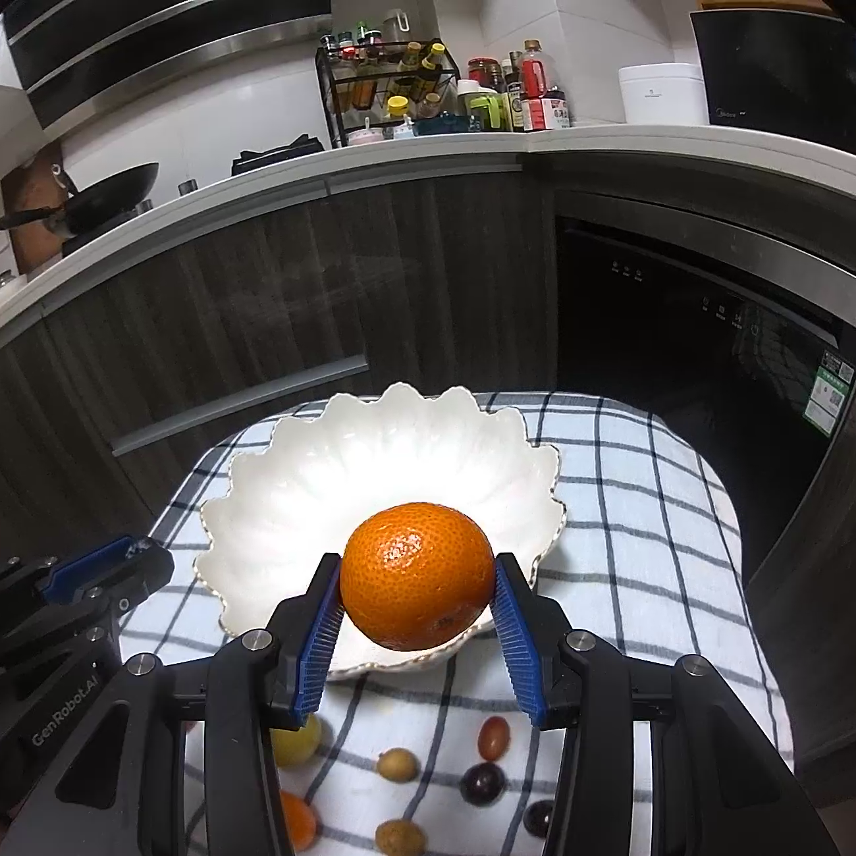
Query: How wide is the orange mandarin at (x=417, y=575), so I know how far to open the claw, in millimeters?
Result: Around 41 millimeters across.
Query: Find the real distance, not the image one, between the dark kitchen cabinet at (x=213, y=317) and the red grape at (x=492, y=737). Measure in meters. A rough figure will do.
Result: approx 0.72 meters
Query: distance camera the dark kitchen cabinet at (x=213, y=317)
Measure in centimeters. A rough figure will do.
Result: I'd estimate 63 centimeters.
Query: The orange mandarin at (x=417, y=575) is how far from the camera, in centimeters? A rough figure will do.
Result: It's 10 centimeters away.
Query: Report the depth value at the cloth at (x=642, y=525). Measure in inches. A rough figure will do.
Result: Roughly 12 inches from the viewpoint.
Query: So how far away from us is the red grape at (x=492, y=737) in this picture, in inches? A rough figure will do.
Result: It's roughly 8 inches from the lens.
